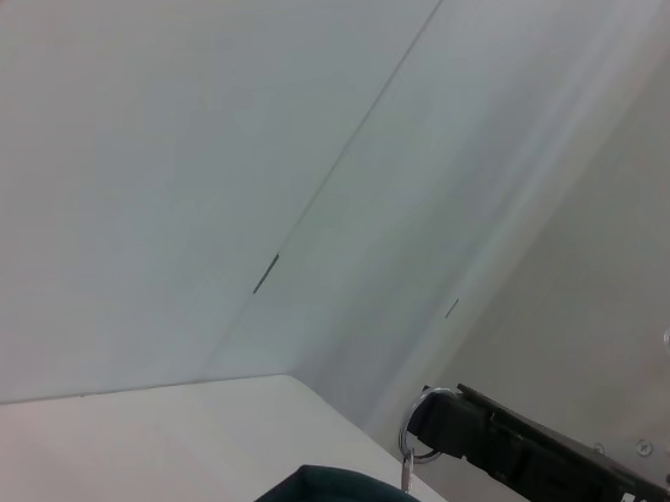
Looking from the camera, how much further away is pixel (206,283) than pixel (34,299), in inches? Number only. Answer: 6.0
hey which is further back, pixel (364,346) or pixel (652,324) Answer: pixel (652,324)
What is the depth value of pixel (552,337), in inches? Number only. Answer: 65.9
